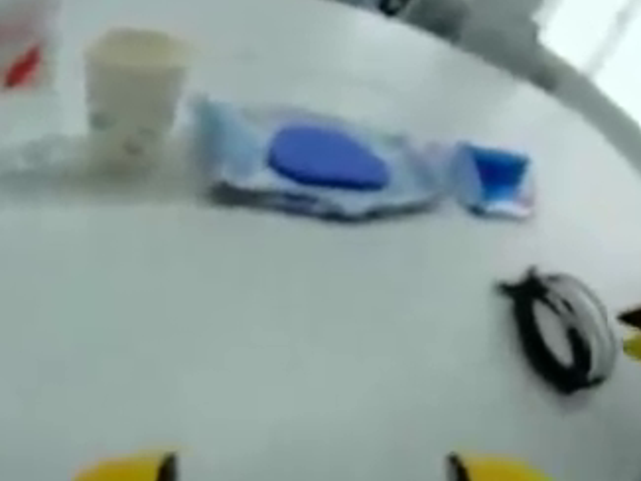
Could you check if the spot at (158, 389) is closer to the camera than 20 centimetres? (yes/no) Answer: yes
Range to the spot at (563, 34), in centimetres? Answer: 218.0 centimetres
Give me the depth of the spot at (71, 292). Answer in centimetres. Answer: 17.7 centimetres
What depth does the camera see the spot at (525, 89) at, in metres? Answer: 1.282 metres
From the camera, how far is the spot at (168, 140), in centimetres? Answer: 29.0 centimetres
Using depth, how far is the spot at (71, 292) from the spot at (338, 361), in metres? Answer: 0.139 metres
